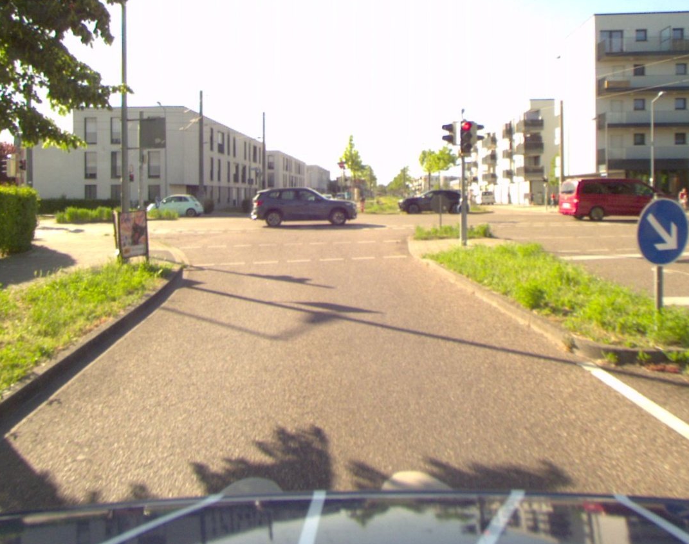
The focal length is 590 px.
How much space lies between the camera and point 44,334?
628cm

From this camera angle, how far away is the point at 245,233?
21917mm

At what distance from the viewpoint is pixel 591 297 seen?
24.7ft

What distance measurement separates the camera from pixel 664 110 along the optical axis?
48.2 metres

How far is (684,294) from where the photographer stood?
330 inches

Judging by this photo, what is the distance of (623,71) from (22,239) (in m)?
49.2

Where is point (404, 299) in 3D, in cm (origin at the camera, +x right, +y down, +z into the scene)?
(85, 35, 860)

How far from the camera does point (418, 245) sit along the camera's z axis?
1559 cm

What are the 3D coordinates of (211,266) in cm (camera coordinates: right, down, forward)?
(-299, -17, 1297)

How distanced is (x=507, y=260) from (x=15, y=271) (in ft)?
31.0

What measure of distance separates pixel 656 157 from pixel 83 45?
4674cm

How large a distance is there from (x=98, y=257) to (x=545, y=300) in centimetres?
1098

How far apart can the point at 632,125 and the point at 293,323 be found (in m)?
49.4

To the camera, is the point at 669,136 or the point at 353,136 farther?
the point at 353,136

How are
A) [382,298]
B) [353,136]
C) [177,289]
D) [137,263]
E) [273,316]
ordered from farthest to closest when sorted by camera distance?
[353,136] > [137,263] > [177,289] > [382,298] > [273,316]

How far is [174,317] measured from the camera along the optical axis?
316 inches

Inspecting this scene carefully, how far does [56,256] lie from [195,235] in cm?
745

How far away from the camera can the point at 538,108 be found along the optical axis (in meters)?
72.5

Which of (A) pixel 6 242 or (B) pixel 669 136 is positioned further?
(B) pixel 669 136

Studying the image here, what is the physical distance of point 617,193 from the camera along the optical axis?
26.2 meters

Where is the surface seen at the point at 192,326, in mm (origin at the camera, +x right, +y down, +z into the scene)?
(-1944, 654, 7456)

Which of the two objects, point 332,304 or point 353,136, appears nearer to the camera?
point 332,304

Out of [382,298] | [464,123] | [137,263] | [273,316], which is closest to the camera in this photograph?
[273,316]
